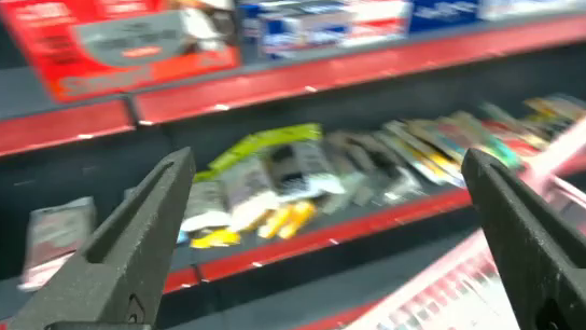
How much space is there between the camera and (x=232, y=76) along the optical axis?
46.9 centimetres

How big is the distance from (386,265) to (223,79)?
838 mm

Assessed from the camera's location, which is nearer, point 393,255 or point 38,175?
point 38,175

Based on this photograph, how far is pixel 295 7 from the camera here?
0.497m

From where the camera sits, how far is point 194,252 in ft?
2.462

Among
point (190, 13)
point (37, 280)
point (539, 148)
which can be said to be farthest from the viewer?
point (539, 148)

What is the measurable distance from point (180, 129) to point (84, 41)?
16.33 inches

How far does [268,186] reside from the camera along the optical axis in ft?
2.496

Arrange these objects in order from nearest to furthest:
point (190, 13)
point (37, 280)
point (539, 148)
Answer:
point (190, 13) < point (37, 280) < point (539, 148)

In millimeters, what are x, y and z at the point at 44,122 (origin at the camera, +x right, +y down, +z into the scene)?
(-305, -52, 434)

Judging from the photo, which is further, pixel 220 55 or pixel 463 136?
pixel 463 136

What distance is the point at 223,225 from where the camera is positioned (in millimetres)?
768

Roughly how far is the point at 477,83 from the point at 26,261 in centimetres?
121.0

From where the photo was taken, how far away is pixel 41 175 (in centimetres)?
78.1

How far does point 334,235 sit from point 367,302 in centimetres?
36.3

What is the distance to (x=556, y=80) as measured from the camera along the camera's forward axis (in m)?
1.065

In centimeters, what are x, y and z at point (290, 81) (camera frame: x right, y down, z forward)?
(-0.4, -11.5, 48.9)

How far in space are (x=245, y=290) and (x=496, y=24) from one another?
2.995 ft

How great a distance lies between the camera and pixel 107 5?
39.0cm

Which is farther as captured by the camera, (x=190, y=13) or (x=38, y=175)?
(x=38, y=175)

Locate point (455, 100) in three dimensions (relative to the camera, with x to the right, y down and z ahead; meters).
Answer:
(0.472, -0.186, 1.016)

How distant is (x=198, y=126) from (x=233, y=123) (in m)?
0.080

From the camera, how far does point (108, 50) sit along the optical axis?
417mm
